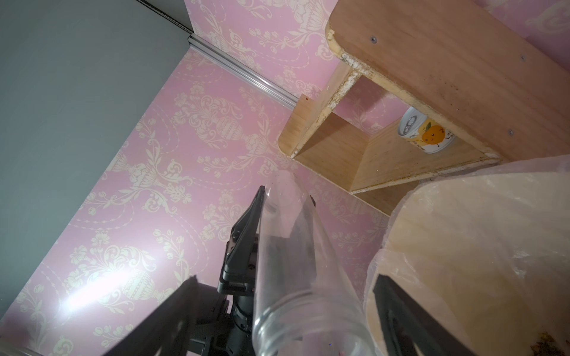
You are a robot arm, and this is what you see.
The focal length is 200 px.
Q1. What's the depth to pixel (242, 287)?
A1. 214 mm

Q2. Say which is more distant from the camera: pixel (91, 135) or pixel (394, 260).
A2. Pixel (91, 135)

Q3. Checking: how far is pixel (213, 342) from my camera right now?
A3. 236 mm

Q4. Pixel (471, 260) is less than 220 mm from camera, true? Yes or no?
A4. No

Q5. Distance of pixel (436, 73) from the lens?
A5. 254 mm

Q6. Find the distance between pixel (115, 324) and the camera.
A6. 608 mm

